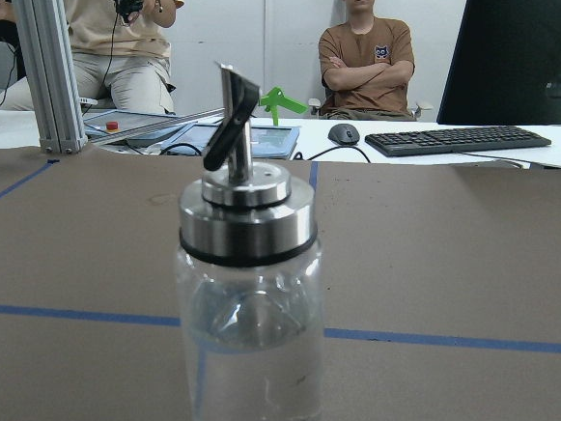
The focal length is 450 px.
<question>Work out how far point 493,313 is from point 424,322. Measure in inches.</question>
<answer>2.4 in</answer>
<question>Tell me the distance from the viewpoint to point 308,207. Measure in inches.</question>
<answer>6.2 in</answer>
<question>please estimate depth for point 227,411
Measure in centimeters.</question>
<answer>17.6 cm</answer>
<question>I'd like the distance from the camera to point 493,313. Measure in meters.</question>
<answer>0.369 m</answer>
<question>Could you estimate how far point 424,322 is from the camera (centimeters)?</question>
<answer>35.7 cm</answer>
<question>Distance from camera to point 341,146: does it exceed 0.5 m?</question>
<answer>yes</answer>
